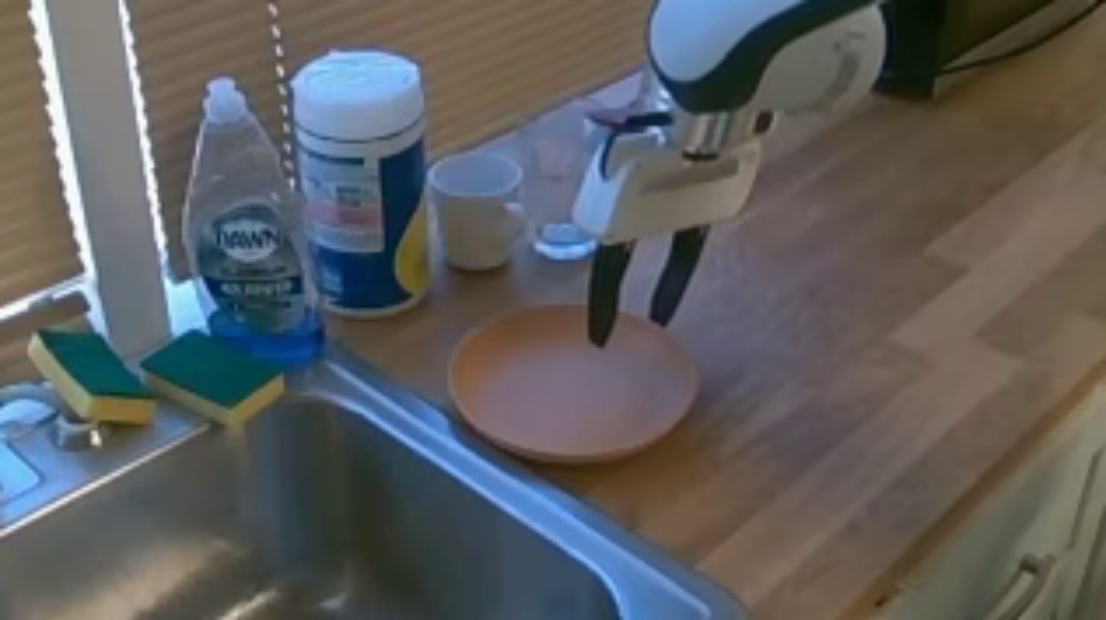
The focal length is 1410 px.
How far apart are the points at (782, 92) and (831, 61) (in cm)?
4.2
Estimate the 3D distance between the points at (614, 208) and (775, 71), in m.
0.17
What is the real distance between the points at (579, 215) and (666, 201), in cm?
7.8
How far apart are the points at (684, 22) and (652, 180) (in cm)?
17.3
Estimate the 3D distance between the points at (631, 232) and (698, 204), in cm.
8.7
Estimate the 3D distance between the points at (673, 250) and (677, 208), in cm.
7.5
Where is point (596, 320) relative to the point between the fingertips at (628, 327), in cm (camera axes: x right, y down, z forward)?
-2.9, -0.9, -4.2
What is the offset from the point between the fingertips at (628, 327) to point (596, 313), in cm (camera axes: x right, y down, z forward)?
-2.9, -1.4, -4.4
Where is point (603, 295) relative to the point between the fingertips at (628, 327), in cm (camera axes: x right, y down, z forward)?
-2.5, -2.8, -5.5
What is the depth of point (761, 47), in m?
0.88
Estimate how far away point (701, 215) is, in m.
1.12
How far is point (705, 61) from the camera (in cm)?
90.2
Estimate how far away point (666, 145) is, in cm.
104.9
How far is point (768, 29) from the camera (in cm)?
87.4
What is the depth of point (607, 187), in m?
1.02
